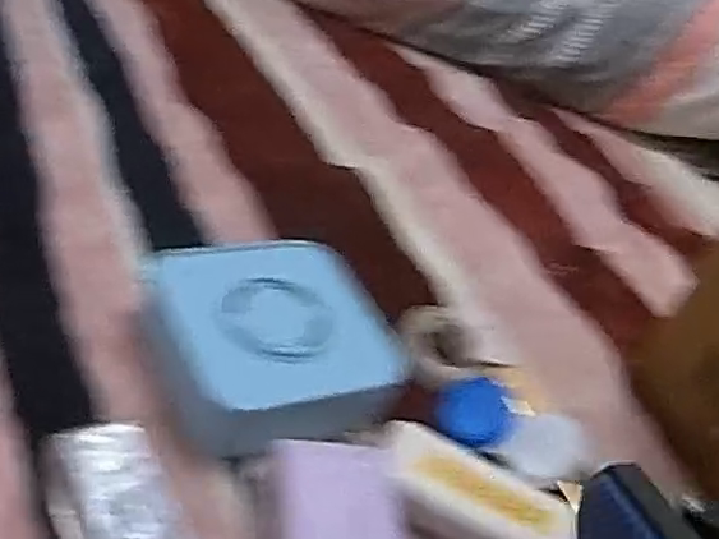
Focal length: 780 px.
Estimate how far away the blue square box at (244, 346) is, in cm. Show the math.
Actual size: about 8.8 cm
Edges: (156, 364), (380, 319)
Size in the image = sqrt((380 - 156)^2 + (364 - 319)^2) = 228 px
Depth = focal length * actual size / size in the image = 780 * 8.8 / 228 = 30.1 cm
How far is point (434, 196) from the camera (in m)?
0.439
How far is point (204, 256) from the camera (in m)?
0.298
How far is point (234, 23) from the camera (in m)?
0.599
